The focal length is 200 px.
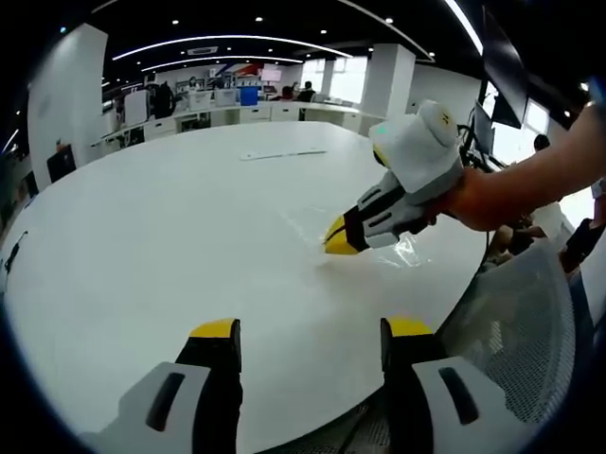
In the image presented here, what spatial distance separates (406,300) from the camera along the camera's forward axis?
0.765ft

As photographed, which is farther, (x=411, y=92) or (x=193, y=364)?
(x=411, y=92)

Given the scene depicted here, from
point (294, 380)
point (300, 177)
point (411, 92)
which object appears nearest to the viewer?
point (294, 380)

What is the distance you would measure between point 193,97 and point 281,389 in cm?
239.7

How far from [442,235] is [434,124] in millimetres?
329

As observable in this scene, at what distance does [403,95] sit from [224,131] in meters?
3.81

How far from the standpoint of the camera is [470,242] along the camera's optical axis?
0.36 m

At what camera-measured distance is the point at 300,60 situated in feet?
16.74

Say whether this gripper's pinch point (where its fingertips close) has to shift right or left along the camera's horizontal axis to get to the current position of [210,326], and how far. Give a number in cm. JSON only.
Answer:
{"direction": "left", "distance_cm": 5.1}

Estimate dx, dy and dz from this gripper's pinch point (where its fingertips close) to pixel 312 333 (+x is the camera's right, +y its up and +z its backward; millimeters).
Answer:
(8, -60, -66)

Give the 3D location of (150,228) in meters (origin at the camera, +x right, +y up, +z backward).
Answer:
(-0.279, 0.000, -0.273)

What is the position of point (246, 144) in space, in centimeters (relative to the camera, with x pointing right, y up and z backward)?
(-22.5, 30.9, -66.4)

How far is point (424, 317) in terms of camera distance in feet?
0.69

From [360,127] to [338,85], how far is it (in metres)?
2.80

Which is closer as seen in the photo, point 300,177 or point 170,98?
point 300,177

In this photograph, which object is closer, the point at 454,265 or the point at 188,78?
the point at 454,265

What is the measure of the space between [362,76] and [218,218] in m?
5.50

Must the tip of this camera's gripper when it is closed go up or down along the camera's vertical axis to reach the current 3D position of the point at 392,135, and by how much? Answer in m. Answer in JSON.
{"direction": "up", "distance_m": 0.127}

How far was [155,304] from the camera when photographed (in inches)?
6.99

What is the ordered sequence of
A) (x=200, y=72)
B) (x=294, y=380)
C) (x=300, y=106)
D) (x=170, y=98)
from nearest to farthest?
(x=294, y=380) → (x=170, y=98) → (x=300, y=106) → (x=200, y=72)

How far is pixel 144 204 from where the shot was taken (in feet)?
1.06

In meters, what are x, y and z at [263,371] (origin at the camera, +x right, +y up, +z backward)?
(-0.042, -0.135, -0.151)

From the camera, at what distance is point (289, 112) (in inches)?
86.02

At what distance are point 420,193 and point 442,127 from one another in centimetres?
6.1

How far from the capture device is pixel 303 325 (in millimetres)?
197

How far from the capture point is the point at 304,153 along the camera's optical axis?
2.063 ft

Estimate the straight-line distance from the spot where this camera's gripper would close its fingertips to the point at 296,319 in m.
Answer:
0.09
